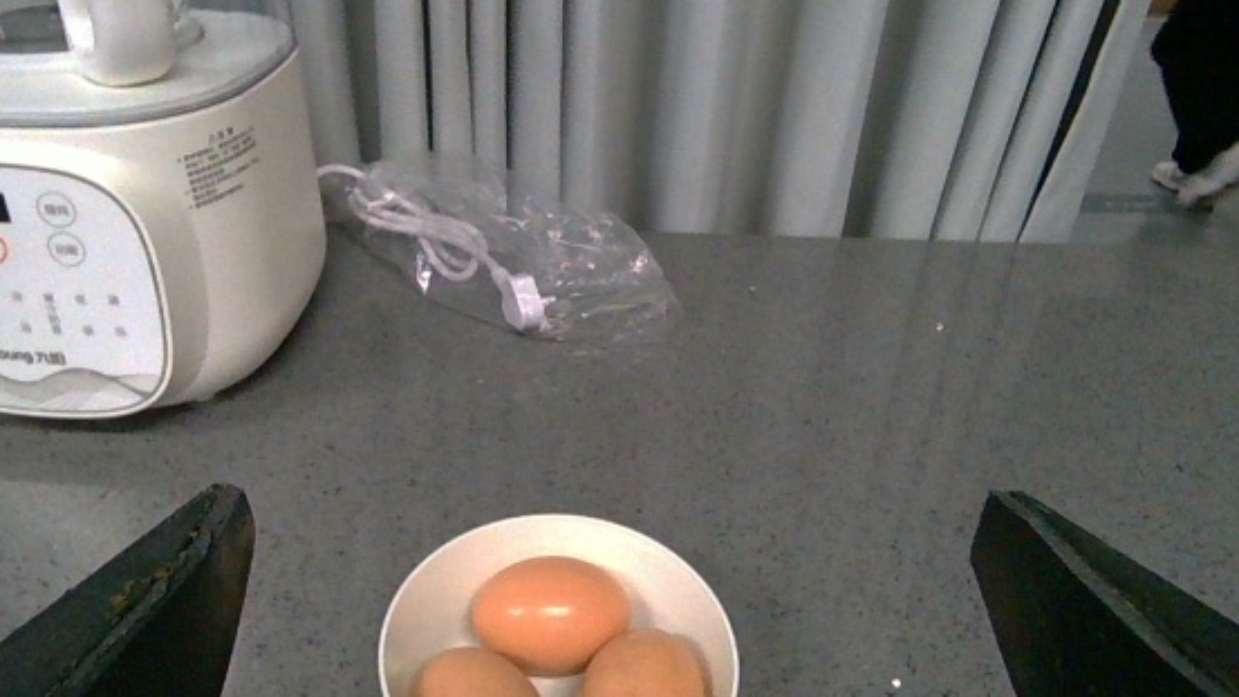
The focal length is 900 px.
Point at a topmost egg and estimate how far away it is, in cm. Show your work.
Pixel: (547, 610)
Edge pixels: (509, 567), (590, 657)
Size in pixels = √((590 - 509)² + (657 - 567)²) = 121 px
Real size ≈ 4.4 cm
Depth = focal length · real size / size in pixels = 900 · 4.4 / 121 = 32.7 cm
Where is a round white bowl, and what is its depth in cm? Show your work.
Pixel: (426, 621)
Edge pixels: (379, 676), (738, 676)
Size in pixels = 738 - 379 = 359 px
Real size ≈ 11.6 cm
Depth = focal length · real size / size in pixels = 900 · 11.6 / 359 = 29.1 cm
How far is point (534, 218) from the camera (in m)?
0.589
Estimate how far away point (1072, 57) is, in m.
0.602
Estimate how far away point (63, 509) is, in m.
0.409
